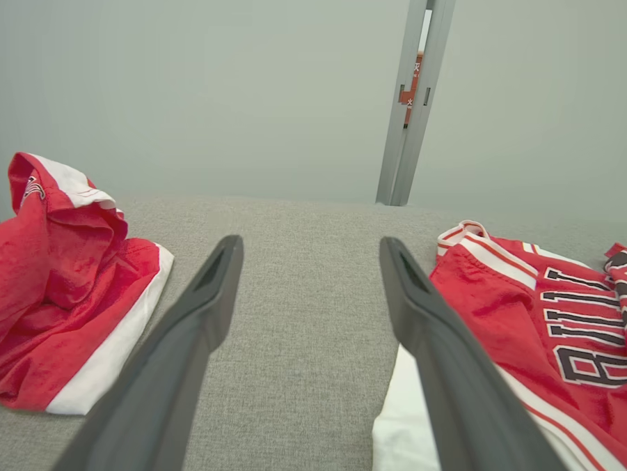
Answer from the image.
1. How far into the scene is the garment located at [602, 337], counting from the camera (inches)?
About 9.6 in.
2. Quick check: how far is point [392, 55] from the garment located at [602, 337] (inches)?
That's roughly 23.3 in.
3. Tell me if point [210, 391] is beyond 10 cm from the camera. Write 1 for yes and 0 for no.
1
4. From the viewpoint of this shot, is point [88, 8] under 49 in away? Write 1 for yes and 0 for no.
1
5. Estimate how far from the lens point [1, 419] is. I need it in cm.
Looks like 18.9 cm.
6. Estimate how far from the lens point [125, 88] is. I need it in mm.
Depth: 665 mm.
